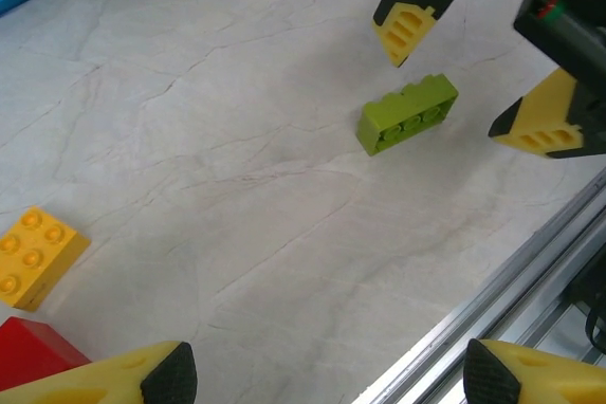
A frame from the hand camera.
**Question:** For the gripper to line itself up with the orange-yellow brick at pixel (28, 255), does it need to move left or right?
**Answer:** Left.

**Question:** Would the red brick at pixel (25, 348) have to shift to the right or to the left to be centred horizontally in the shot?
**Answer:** Right.

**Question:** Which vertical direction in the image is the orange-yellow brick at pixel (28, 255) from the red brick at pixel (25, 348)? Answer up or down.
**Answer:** Up.

